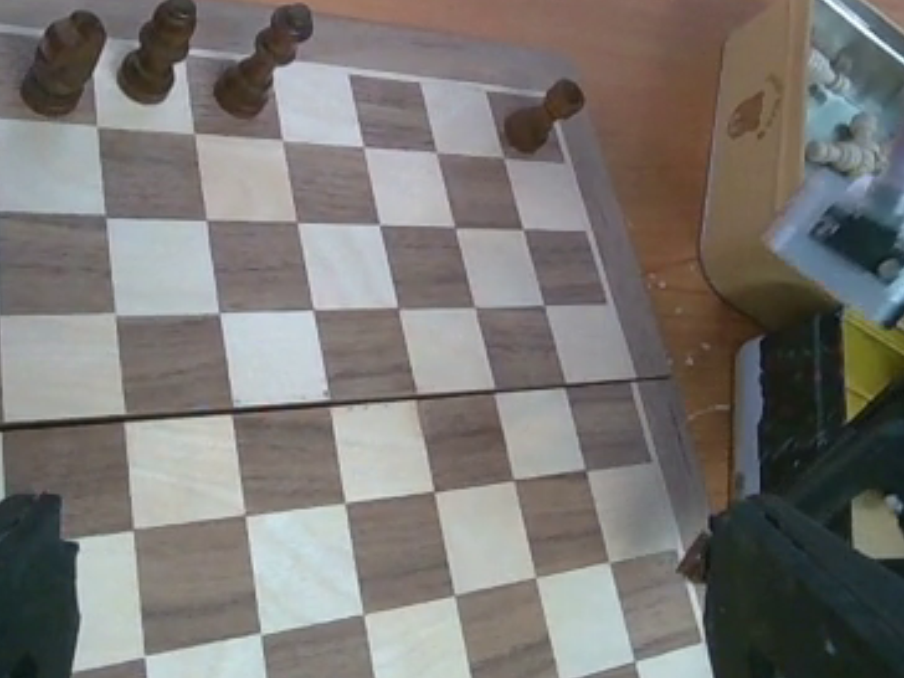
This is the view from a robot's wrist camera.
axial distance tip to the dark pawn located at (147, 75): 8.4 in.
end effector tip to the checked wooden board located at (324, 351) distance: 7.9 in.
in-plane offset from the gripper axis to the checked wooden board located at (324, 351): Left by 0.8 in / down by 3.7 in.
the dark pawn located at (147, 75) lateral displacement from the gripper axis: Left by 2.9 in.
